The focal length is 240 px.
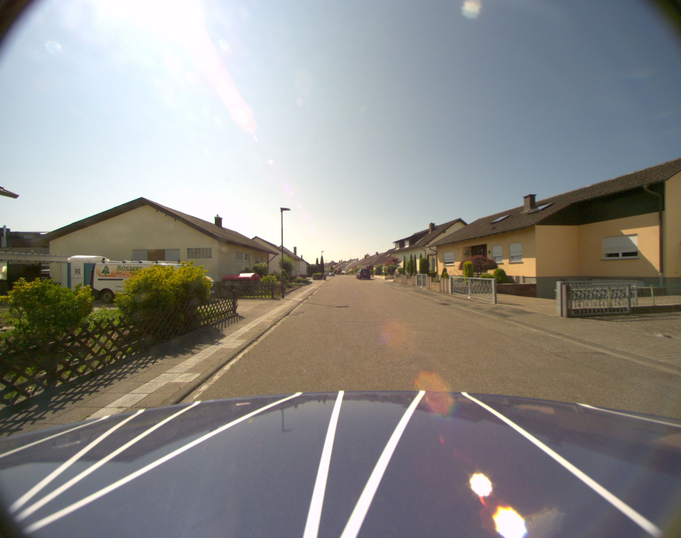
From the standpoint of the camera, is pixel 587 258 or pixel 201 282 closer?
pixel 201 282

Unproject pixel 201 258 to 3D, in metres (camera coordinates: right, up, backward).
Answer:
(-10.02, 0.93, -17.10)

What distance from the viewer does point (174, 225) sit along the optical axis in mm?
16637

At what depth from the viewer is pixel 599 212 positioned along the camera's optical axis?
557 inches

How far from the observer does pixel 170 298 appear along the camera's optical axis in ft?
17.6

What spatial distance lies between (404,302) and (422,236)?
3212cm

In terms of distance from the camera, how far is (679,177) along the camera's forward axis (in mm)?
11684

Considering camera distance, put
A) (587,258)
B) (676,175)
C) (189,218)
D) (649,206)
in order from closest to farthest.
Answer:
(676,175) < (649,206) < (587,258) < (189,218)

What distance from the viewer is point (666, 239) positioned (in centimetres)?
1159

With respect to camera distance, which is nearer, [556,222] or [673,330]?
[673,330]

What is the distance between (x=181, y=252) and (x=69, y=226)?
292 inches

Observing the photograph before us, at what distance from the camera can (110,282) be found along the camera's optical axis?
1107 centimetres

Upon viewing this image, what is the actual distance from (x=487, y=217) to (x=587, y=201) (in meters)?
11.7

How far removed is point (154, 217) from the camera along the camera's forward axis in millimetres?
16631

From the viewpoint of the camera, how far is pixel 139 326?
4735 millimetres

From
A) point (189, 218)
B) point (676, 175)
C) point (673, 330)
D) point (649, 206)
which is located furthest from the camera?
point (189, 218)

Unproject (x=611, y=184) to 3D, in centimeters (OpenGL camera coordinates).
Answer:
(1642, 531, -1456)

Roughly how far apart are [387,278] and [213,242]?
80.1ft

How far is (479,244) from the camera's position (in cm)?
1956

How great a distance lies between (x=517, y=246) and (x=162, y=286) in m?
19.4

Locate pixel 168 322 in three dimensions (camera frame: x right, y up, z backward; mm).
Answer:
(-3848, -1129, -5297)

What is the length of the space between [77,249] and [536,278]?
101 ft

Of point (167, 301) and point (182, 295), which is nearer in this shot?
point (167, 301)
